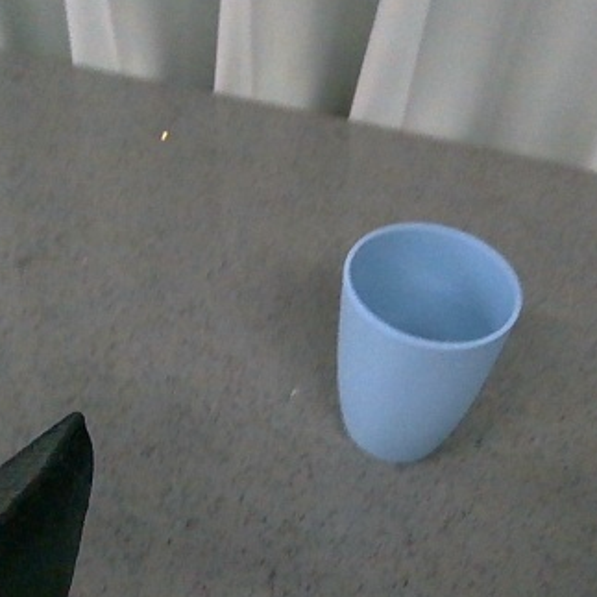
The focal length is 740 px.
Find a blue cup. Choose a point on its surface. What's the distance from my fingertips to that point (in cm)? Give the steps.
Where the fingertips would meet: pixel (388, 441), depth ≈ 10.2 cm
Blue cup: pixel (429, 294), depth ≈ 37.7 cm
Forward = object depth - fingertip depth = 37.7 - 10.2 = 27.5 cm
Right of the fingertips ≈ 4.5 cm
Down from the fingertips ≈ -1.7 cm
Distance = √(forward² + right² + down²) = √(27.5² + 4.5² + (-1.7)²) = 27.9 cm
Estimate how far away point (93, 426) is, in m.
0.379
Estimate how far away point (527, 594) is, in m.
0.333
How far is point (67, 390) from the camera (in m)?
0.393
